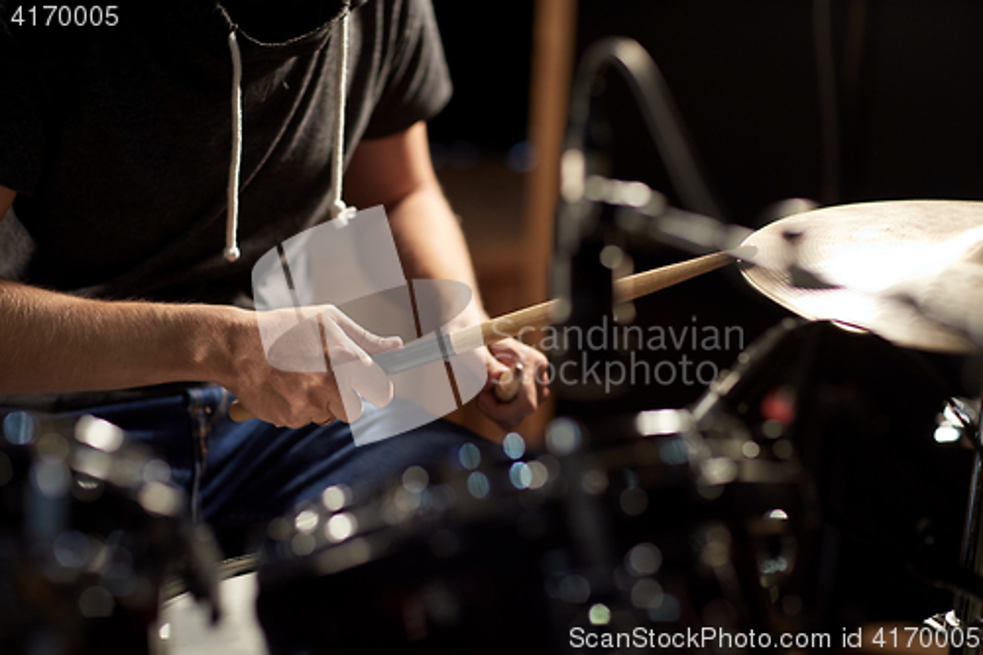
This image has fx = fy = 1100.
Operator: Estimate how far the surface at 189,242 lies from the wooden drumstick at 527,319 in the physical scene.
A: 16.9 cm B: 28.7 cm C: 9.9 cm D: 48.8 cm
Robot: B: 28.7 cm
Operator: Could you estimate how far the wooden drumstick at 527,319 is from the camera?
A: 131.8 cm B: 76.7 cm C: 44.7 cm D: 26.0 cm
Robot: B: 76.7 cm
Operator: What's the distance to the surface at 189,242 from the camera position?
A: 86.6 cm B: 179.6 cm C: 41.8 cm
Robot: A: 86.6 cm
Operator: Could you tell me how far apart the surface at 234,6 and the surface at 115,63 really are?
A: 4.7 cm B: 6.7 cm C: 3.3 cm D: 9.5 cm
Robot: D: 9.5 cm
Operator: Find the depth of the surface at 234,6.
A: 160.7 cm B: 38.5 cm C: 78.6 cm
Robot: C: 78.6 cm
Operator: Compute the depth of the surface at 244,321 in camera coordinates.
A: 160.9 cm B: 331.5 cm C: 78.1 cm D: 683.0 cm
Robot: C: 78.1 cm
Operator: From where this photo was taken, how far away is the surface at 115,63?
A: 154.3 cm B: 78.7 cm
Robot: B: 78.7 cm
